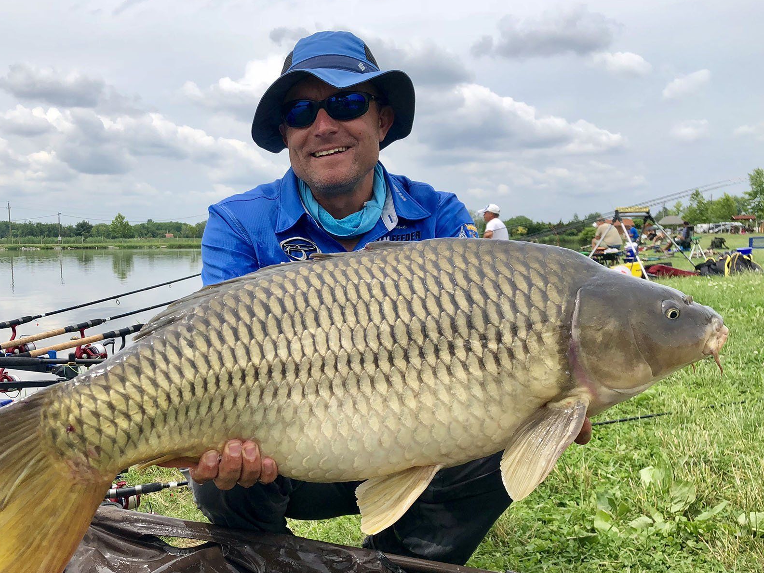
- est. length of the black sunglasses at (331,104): 0.14 m
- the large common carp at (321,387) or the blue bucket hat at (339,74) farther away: The blue bucket hat
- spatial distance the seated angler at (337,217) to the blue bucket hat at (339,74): 0.20 m
